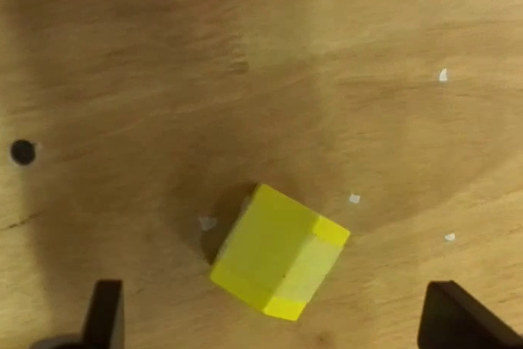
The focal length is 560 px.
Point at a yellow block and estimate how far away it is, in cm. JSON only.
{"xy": [278, 252], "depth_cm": 19.9}
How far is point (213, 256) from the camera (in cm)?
22.8
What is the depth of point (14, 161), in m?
0.20
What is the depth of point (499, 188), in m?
0.24
